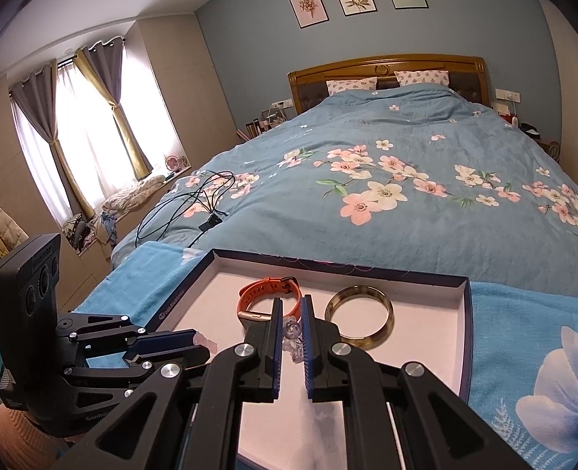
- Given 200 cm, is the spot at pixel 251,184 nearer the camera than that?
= Yes.
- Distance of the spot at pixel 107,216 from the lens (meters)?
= 1.650
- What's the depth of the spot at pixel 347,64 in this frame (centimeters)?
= 164.0
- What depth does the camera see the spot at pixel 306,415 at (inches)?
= 5.6
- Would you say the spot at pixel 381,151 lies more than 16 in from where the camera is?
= Yes.
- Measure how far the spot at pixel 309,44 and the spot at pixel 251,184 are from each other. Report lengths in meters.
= 1.857
